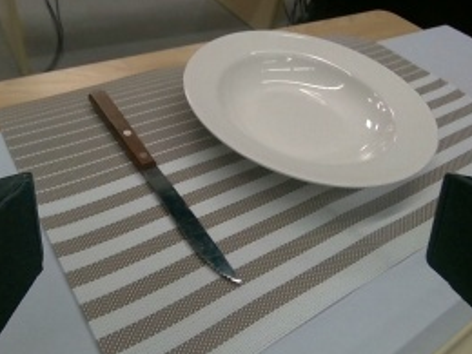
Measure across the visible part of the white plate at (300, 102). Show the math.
Real span ~ 20.8 cm
Opposite edges: (189, 63), (432, 154)
Span in the image = sqrt((432 - 189)**2 + (154 - 63)**2) = 259 px
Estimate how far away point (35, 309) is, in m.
0.215
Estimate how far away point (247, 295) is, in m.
0.236
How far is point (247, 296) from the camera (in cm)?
23.5
